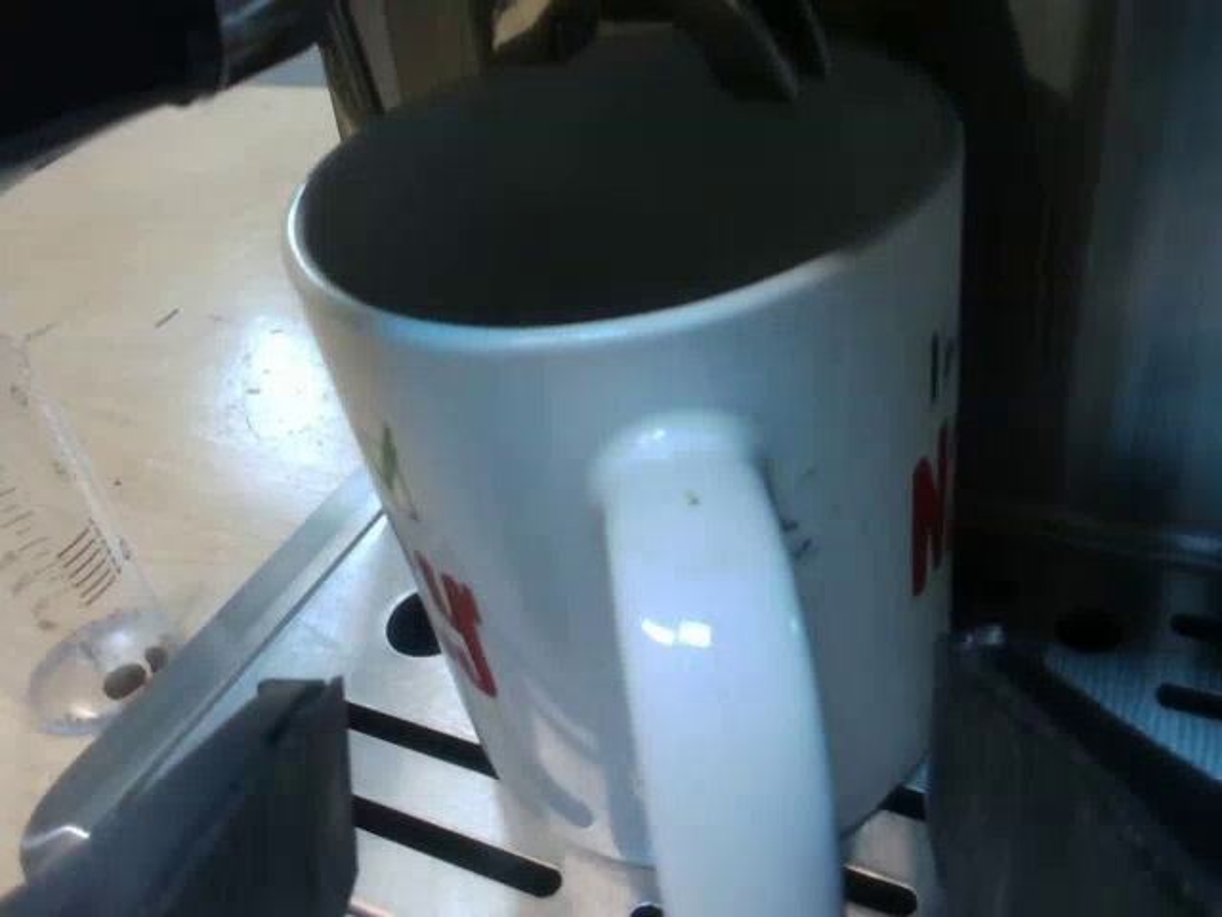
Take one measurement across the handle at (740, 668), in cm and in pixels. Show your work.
Actual span ~ 1.5 cm
Edges: (626, 685), (809, 658)
Apparent span = sqrt((809 - 626)**2 + (685 - 658)**2) = 185 px
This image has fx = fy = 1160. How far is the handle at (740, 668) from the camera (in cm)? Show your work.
Depth = focal length * actual span / apparent span = 1160 * 1.5 / 185 = 9.4 cm
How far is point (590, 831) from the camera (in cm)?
17.0
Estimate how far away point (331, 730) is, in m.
0.11
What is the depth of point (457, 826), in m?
0.18
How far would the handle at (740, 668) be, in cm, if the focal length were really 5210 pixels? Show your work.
Depth = focal length * actual span / apparent span = 5210 * 1.5 / 185 = 42.2 cm
